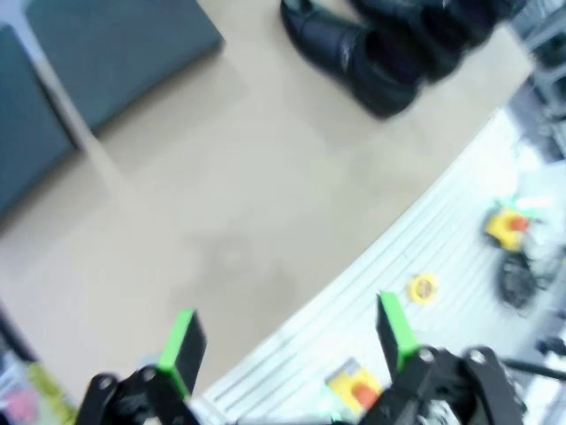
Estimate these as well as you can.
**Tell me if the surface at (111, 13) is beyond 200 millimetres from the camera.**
Yes.

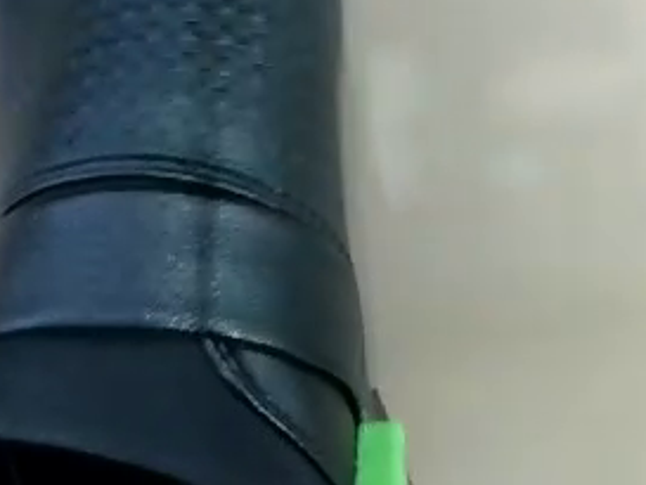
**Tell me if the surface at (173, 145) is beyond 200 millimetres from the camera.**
No.

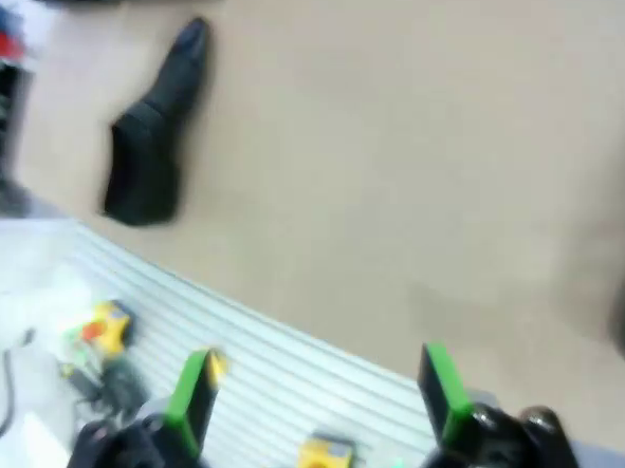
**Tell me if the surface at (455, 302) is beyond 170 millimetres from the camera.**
Yes.

